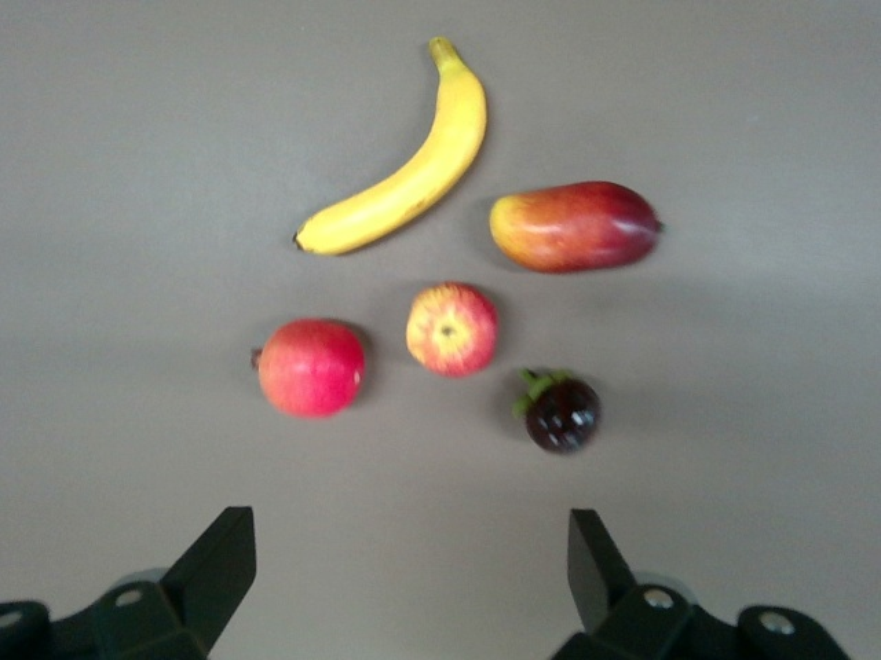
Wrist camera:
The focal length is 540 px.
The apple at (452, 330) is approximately 6.6 centimeters in width.
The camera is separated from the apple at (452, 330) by 37.9 centimeters.
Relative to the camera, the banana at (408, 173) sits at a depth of 39.0 centimeters.
